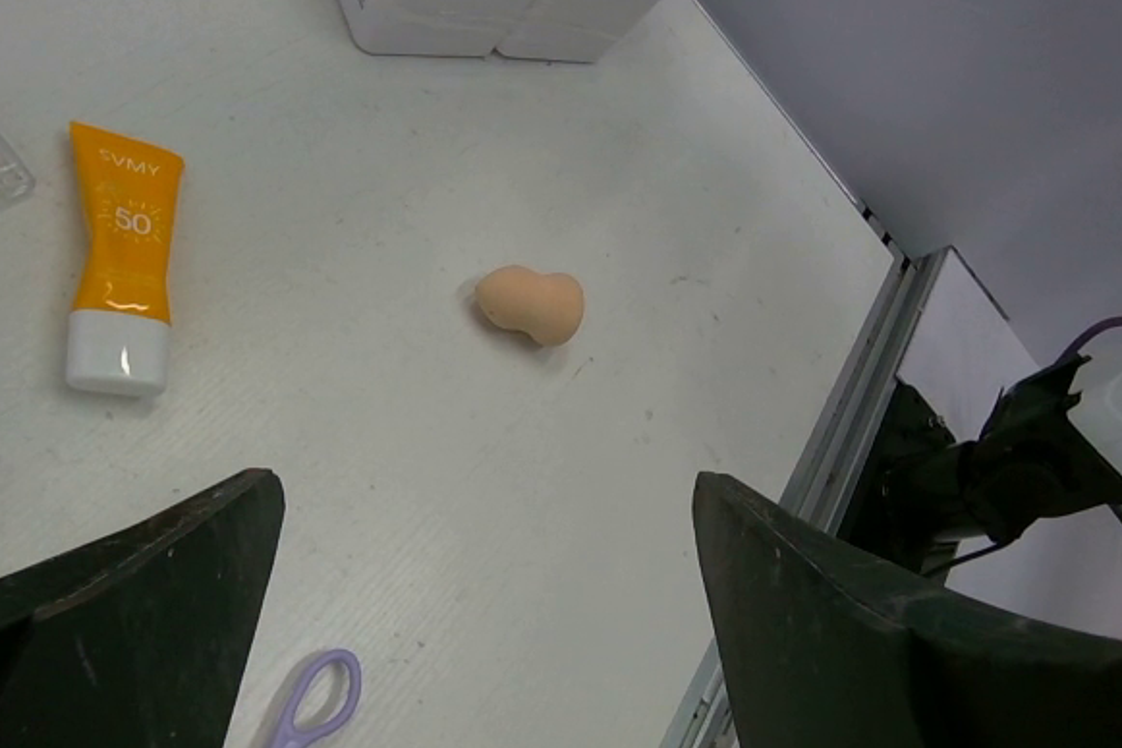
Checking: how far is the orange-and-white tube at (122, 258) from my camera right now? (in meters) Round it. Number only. 0.29
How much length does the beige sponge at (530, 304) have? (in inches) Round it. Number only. 2
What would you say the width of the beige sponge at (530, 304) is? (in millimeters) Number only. 32
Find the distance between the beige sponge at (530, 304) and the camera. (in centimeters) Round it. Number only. 38
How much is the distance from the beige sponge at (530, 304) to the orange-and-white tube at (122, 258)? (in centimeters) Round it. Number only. 19
